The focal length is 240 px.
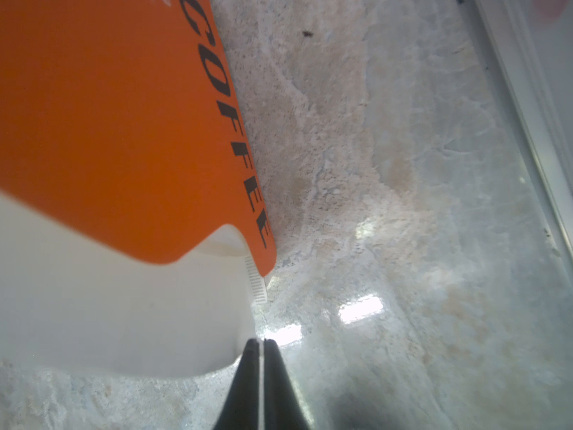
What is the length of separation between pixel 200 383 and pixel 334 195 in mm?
150

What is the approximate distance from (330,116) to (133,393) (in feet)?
0.741

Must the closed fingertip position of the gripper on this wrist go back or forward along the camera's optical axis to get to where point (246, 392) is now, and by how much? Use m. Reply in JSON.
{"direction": "back", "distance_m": 0.028}

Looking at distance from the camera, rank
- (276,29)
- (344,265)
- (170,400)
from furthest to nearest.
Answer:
(170,400)
(344,265)
(276,29)

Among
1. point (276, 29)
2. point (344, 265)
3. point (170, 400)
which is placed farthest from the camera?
point (170, 400)

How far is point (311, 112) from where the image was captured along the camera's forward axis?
0.120 metres

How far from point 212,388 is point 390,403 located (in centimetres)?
11.3

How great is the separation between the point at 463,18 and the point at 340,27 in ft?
0.160

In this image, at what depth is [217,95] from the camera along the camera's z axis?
9.0 cm

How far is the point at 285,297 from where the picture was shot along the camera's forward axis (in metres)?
0.142

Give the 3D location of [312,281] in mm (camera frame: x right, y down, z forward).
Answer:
(14, 35, 138)

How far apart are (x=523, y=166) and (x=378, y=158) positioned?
6.0 cm

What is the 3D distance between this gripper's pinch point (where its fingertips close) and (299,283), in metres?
0.051

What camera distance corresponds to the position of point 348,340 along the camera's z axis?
144mm

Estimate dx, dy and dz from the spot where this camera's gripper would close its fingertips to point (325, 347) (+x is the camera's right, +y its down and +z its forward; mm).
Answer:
(34, 23, 53)

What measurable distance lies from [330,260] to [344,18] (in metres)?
0.108

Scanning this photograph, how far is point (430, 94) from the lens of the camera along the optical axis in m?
0.114

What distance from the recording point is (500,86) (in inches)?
4.41

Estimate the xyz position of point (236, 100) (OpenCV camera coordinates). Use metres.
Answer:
(-0.025, -0.052, 0.115)

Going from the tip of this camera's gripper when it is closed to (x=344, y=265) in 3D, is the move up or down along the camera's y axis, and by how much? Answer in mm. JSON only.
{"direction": "up", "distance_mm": 25}

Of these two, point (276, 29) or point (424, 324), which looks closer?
point (276, 29)

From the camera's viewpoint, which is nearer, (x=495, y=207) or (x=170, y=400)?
(x=495, y=207)

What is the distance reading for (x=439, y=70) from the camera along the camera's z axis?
11.2cm

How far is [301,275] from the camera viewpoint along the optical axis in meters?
0.138

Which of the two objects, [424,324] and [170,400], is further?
[170,400]

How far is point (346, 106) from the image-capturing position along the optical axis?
118 millimetres

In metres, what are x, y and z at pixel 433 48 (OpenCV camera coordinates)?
(0.062, -0.067, 0.111)
